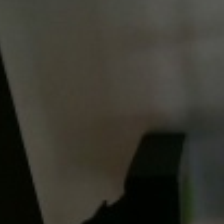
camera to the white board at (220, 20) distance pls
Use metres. approx. 0.138 metres
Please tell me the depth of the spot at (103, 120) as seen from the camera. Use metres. approx. 0.162 metres
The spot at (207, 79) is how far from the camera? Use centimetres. approx. 14.5 centimetres
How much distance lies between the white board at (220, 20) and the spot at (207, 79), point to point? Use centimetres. approx. 1.9 centimetres
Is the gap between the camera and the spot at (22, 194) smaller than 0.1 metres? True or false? false
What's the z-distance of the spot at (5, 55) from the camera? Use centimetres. approx. 17.0 centimetres
